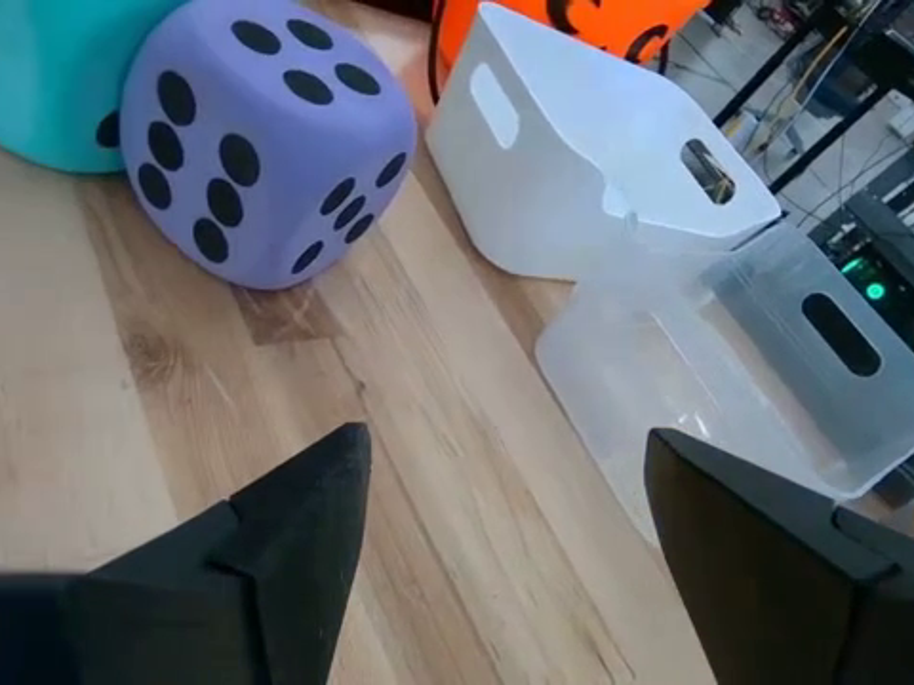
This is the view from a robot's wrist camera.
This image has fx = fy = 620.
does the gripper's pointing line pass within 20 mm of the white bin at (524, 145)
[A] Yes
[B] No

B

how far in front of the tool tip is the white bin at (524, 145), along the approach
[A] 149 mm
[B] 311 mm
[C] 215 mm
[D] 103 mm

C

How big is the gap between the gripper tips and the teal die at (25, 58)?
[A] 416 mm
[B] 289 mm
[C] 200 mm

C

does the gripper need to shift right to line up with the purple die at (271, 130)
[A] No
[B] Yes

A

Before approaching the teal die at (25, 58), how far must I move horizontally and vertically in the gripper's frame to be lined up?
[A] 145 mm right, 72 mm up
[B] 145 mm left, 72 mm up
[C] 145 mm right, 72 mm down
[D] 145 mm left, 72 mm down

B

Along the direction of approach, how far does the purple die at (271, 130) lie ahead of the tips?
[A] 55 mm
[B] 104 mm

B

